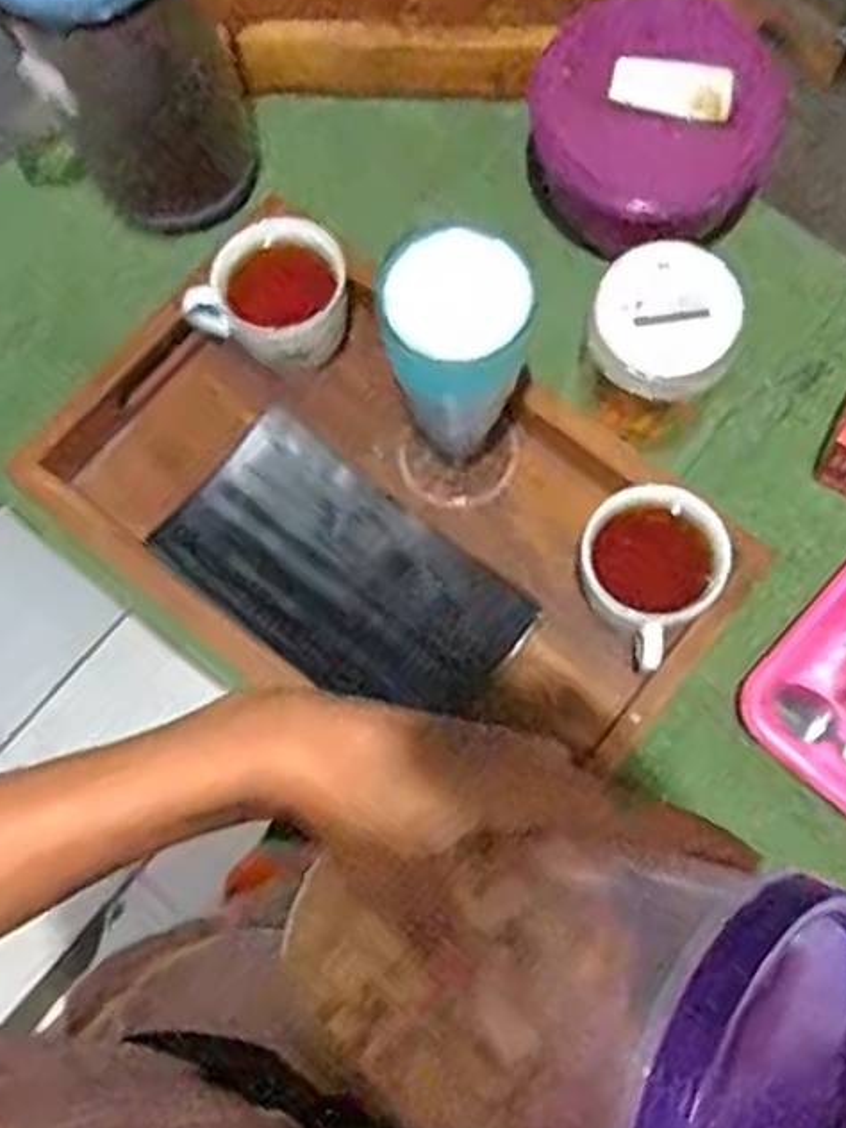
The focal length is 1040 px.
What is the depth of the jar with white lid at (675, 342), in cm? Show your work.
Opposite edges: (654, 241), (654, 443)
True size ~ 12.4 cm
Size in the image = 443 - 241 = 202 px
Depth = focal length * true size / size in the image = 1040 * 12.4 / 202 = 63.8 cm
